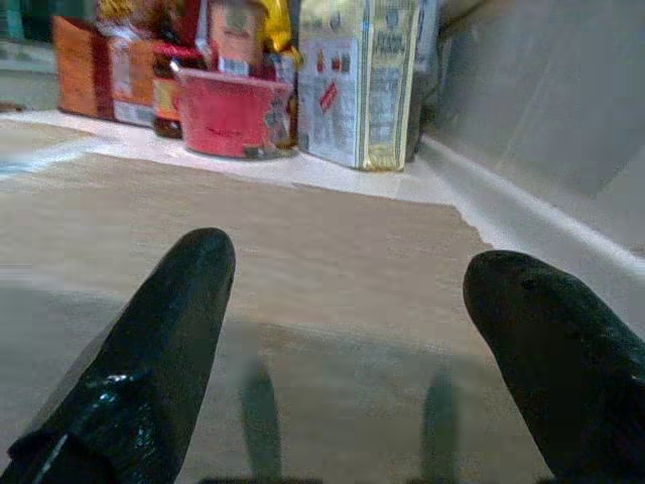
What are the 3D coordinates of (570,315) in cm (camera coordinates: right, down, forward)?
(4.2, 1.3, 6.8)

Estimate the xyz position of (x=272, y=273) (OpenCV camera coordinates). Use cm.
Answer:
(-2.2, 1.6, 18.0)

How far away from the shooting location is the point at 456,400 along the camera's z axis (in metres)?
0.147

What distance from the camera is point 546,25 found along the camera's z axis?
275 mm

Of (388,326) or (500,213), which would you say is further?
(500,213)

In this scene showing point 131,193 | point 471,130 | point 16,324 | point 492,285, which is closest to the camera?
point 492,285

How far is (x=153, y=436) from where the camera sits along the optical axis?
0.058 metres

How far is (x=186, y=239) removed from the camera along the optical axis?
8.9cm

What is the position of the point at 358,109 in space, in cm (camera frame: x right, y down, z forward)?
(3.8, -13.7, 43.2)

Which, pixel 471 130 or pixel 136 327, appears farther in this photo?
pixel 471 130

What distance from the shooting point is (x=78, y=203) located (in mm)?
234

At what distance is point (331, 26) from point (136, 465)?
1.491 feet

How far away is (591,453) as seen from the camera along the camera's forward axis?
6.4cm

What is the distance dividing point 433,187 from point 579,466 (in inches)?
14.51

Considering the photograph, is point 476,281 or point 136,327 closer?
point 136,327

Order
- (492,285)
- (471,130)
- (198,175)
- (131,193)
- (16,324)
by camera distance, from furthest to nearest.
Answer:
(471,130) → (198,175) → (131,193) → (16,324) → (492,285)

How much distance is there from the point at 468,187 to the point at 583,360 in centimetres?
32.3

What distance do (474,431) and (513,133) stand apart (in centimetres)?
24.1

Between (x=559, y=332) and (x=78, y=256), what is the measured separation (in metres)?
0.177

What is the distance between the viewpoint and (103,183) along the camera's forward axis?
0.280 m

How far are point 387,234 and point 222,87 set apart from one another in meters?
0.238

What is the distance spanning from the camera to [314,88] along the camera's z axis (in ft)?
1.568

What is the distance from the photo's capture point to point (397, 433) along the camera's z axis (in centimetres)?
15.6
